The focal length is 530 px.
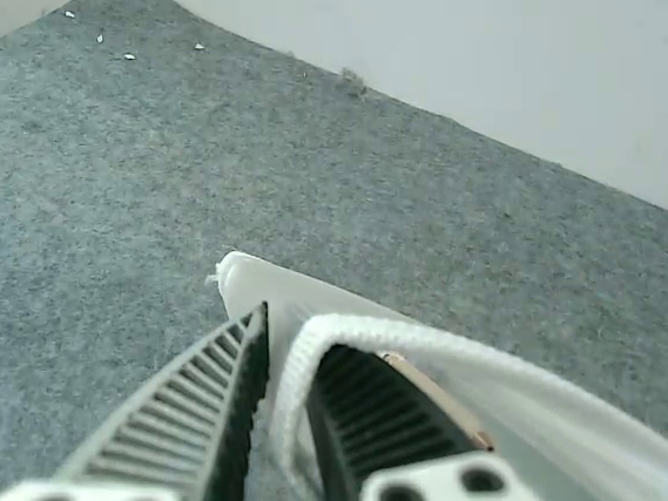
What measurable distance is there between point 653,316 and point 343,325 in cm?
32.3

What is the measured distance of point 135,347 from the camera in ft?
0.956

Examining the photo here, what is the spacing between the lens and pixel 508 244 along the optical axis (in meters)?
0.383

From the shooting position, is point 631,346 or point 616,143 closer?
point 631,346

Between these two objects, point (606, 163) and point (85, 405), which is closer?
point (85, 405)

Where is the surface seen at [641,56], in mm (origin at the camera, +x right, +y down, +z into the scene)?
(252, -159, 434)

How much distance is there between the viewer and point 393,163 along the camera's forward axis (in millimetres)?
434

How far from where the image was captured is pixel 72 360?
28.3 centimetres

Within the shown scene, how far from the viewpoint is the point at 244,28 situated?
577 millimetres

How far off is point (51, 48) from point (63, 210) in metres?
0.212

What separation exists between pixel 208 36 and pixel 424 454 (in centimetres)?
52.3

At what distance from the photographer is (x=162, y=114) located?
438 mm

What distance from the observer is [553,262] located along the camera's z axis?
375 mm

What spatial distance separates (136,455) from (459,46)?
500 millimetres

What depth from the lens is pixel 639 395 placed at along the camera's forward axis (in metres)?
0.310

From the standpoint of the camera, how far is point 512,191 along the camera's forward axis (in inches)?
16.70

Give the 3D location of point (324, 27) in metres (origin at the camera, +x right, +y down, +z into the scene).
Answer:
(-0.010, -0.230, 0.545)

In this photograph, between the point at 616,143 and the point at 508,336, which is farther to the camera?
the point at 616,143

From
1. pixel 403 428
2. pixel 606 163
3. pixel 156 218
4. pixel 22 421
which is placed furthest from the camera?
pixel 606 163

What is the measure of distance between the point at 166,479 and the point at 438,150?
1.338 feet

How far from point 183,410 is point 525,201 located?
14.83 inches

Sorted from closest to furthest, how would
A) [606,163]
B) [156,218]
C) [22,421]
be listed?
1. [22,421]
2. [156,218]
3. [606,163]

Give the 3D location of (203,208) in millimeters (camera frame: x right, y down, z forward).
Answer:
(-92, -30, 373)
